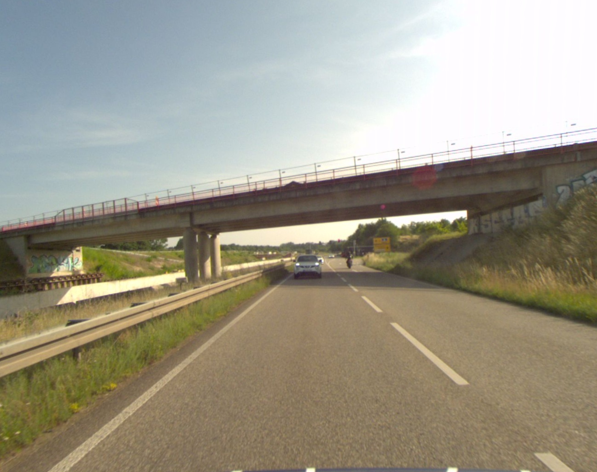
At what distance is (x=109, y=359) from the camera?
20.6ft

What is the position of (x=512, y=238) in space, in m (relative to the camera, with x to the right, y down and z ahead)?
(11.93, 0.21, 22.97)

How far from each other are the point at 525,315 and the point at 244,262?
1642cm

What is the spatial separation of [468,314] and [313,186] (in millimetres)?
25607

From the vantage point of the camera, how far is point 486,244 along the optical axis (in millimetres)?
26005

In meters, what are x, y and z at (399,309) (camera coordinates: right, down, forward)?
(2.89, 2.13, 11.80)

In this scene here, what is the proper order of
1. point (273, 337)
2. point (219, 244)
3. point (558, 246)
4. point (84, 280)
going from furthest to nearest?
point (84, 280)
point (219, 244)
point (558, 246)
point (273, 337)

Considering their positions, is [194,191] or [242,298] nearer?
[242,298]

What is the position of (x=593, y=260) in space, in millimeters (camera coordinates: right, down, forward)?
(10323, 862, 14359)

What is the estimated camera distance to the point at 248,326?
32.3 ft

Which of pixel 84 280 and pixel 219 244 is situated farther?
pixel 84 280

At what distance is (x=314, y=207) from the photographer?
32561 mm

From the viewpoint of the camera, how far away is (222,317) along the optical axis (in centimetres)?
1117

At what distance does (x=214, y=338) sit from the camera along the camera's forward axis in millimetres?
8510

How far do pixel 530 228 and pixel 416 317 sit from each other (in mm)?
15276

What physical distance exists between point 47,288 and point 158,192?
94.2 feet

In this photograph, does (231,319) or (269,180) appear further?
(269,180)

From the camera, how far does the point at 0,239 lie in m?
60.7

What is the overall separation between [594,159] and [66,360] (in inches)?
1080

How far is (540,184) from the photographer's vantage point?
25806 millimetres

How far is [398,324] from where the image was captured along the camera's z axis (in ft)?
31.3

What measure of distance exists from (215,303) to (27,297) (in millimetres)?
43671

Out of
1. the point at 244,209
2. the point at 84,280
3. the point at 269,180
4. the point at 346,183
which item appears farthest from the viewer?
the point at 84,280
